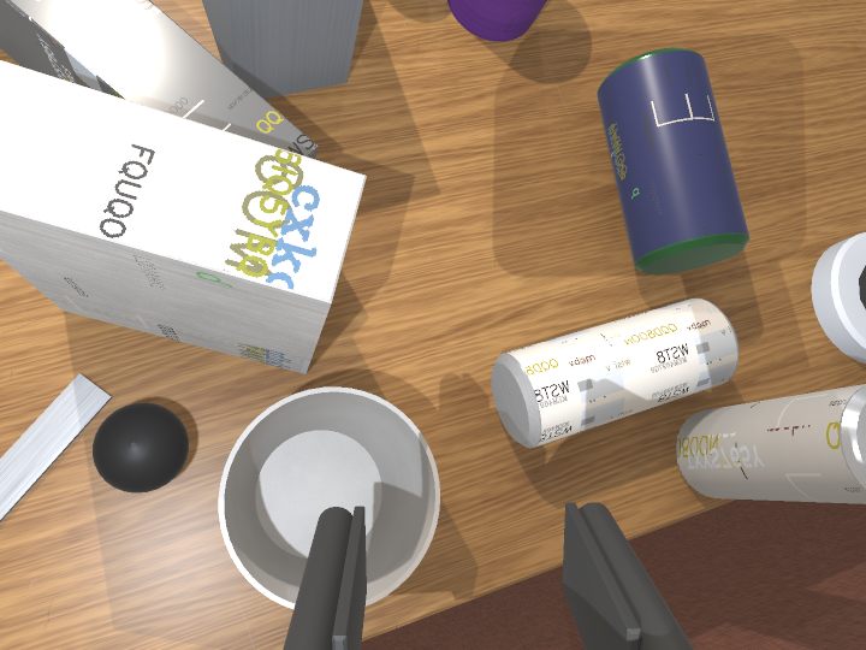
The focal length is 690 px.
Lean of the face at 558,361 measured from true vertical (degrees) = 61 degrees
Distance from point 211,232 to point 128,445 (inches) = 5.5 inches
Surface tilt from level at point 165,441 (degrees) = 38 degrees
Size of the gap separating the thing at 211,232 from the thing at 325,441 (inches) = 0.7 inches
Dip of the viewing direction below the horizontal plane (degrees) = 72 degrees
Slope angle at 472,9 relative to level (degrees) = 88 degrees
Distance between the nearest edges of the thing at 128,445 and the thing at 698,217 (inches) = 10.6 inches
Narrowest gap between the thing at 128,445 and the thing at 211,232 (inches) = 1.4 inches
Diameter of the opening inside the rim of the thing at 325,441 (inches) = 3.5 inches
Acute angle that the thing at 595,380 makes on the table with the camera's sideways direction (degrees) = 18 degrees
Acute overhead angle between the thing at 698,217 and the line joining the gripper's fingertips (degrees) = 82 degrees
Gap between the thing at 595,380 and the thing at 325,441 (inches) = 2.5 inches
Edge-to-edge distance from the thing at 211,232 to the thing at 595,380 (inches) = 3.8 inches
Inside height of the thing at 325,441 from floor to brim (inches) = 3.1 inches
